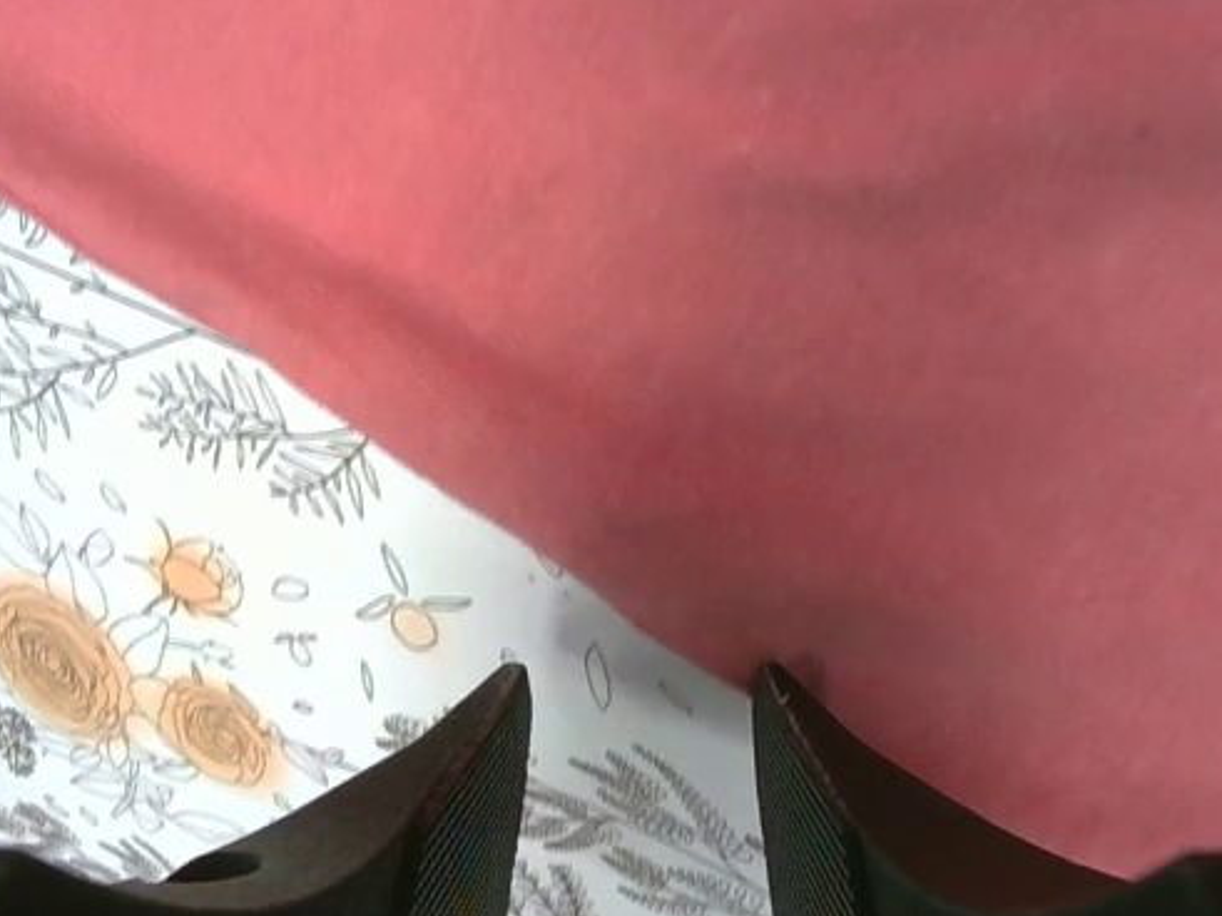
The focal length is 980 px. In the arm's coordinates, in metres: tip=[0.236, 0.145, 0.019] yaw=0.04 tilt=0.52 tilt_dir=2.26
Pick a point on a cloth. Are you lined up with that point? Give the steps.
Cloth: pixel (942, 324)
Where the gripper would land: (658, 653)
Error right in the image ~ 0.037 m
Error up in the image ~ 0.056 m
Image right, in the arm's axes = (cos(yaw), sin(yaw)) = (cos(0.04), sin(0.04)) = (0.999, 0.040)
Image up, in the arm's axes = (-sin(yaw), cos(yaw)) = (-0.040, 0.999)
Move = error right * image right + error up * image up = 0.037 * (0.999, 0.040) + 0.056 * (-0.040, 0.999) = (0.035, 0.057) m
New position = tip + move = (0.236, 0.145) + (0.035, 0.057) = (0.271, 0.202) m
Distance to move = sqrt(0.035**2 + 0.057**2) = 0.067 m
Lined up (within 0.02 m)? 0.067 >= 0.02, so no
